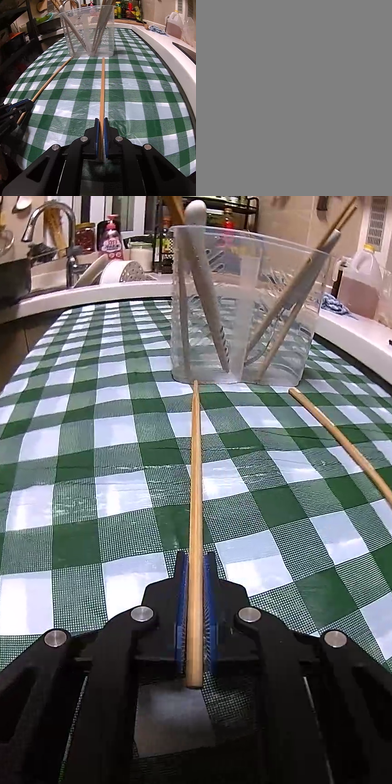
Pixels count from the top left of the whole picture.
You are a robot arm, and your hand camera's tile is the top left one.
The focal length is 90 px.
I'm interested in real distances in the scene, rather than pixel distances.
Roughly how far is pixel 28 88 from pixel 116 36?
0.449m

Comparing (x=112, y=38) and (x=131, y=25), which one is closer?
(x=112, y=38)

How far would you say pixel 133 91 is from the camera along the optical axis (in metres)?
0.162

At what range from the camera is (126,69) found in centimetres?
20.6

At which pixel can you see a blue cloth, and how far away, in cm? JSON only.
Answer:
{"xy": [158, 30], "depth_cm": 34.2}

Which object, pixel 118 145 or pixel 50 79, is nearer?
pixel 118 145

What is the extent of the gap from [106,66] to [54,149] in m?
0.203

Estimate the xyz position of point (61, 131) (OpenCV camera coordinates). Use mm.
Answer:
(-55, 49, 125)

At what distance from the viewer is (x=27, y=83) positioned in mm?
215

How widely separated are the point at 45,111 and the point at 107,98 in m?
0.114

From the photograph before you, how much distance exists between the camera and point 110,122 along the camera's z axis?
0.130 m

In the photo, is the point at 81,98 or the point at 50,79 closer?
the point at 81,98

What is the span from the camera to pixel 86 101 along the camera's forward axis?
157 mm

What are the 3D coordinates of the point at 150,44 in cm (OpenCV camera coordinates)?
(20.1, -20.6, 26.9)

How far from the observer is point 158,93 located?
15.3 centimetres

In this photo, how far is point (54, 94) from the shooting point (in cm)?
17.2

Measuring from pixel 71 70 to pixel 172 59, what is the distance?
0.259 metres

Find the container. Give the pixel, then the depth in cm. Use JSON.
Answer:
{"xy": [89, 30], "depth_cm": 20.0}

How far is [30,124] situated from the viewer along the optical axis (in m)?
0.133
